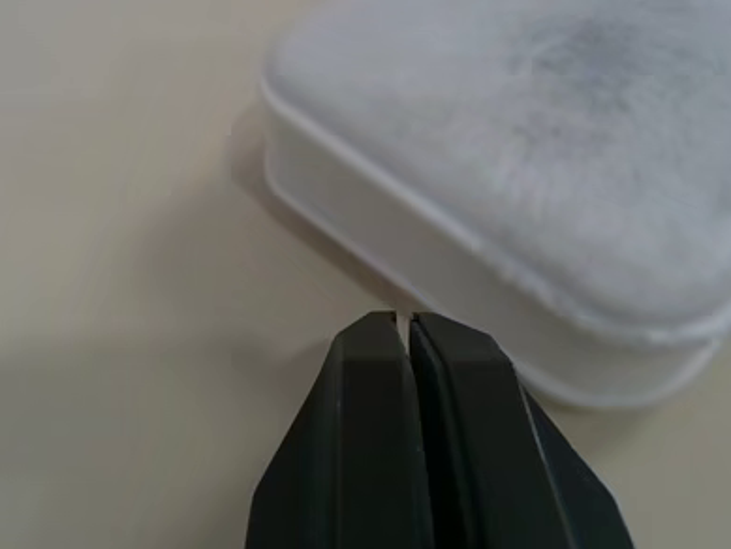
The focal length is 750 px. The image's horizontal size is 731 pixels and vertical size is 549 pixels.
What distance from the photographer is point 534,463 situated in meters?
0.06

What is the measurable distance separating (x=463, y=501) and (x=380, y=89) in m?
0.07

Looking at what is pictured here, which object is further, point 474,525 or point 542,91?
point 542,91

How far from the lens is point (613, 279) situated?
0.10 metres

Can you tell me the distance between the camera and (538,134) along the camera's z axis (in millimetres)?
106

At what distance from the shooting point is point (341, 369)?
7.5 cm

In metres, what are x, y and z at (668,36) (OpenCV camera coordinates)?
(0.048, -0.038, 0.120)

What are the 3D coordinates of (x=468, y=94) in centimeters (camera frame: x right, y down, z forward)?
(1.5, -2.7, 11.1)

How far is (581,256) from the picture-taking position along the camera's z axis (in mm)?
98

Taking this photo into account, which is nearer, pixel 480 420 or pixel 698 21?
pixel 480 420

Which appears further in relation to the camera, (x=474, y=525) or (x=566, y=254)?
(x=566, y=254)

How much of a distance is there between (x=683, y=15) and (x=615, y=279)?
5.4 cm

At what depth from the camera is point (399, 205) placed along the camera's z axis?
109mm

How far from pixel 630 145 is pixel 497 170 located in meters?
0.02

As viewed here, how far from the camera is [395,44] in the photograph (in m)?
0.12

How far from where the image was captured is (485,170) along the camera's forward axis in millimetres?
103

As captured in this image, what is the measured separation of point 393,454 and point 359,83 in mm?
66

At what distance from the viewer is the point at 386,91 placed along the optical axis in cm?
11.2

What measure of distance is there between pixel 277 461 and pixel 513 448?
22 mm

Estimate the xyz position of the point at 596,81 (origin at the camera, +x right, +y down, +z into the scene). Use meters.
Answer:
(0.035, -0.029, 0.113)
